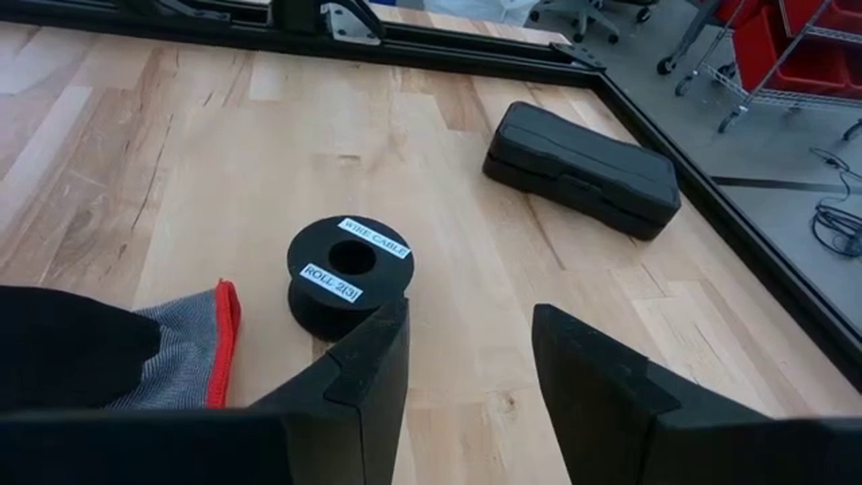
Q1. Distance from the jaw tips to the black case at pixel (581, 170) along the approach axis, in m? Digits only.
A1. 0.246

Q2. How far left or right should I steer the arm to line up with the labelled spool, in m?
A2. left by 0.054

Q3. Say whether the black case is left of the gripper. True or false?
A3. false

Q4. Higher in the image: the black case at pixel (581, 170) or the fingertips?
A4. the black case at pixel (581, 170)

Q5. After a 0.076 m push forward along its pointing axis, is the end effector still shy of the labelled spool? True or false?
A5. true

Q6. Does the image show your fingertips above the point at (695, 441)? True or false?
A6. true

